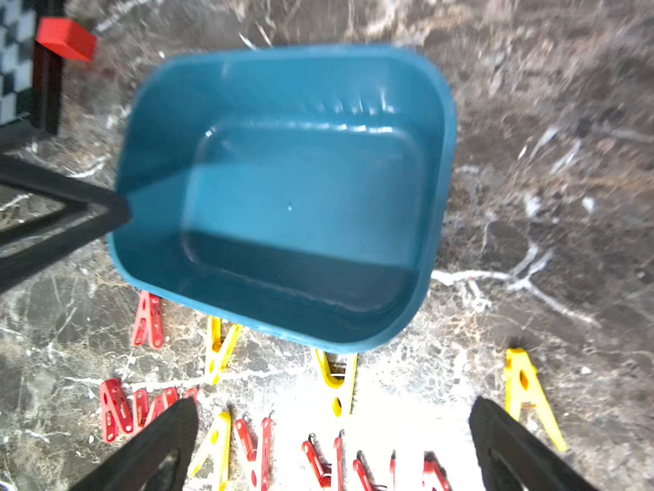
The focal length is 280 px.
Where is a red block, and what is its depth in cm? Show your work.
Position in the image: (62, 34)
Endpoints: (58, 54), (75, 23)
Apparent size = √((75 - 58)² + (54 - 23)²) = 35 px
Actual size ≈ 4.4 cm
Distance = focal length · actual size / apparent size = 280 · 4.4 / 35 = 35.2 cm
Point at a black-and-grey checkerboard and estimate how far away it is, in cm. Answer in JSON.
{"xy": [7, 19], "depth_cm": 36.4}
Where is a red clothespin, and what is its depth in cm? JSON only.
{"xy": [149, 307], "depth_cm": 27.0}
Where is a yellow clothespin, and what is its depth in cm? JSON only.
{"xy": [522, 386], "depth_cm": 17.5}
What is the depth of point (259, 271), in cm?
24.3
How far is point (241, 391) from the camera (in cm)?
24.5
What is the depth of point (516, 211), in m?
0.19
